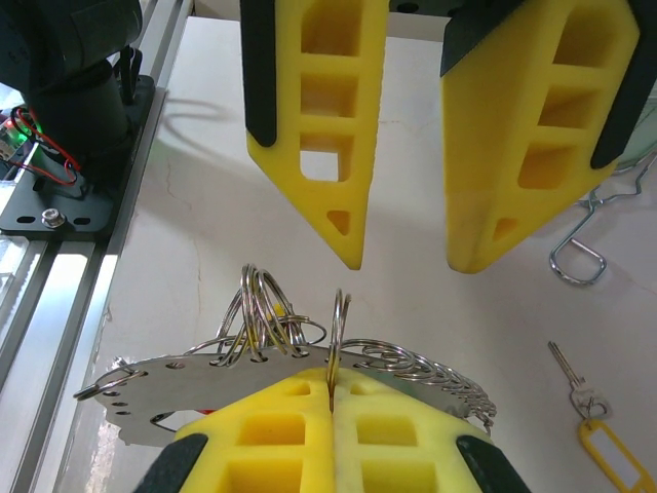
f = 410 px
Query: Which way should the key at pixel <591, 405> slide to get farther from the centre of the photo, left or right?
Result: right
Query: Which way should a virtual pan shift the view, left or right, so that the yellow tag at pixel <612, 456> drifts toward the centre?
Result: right
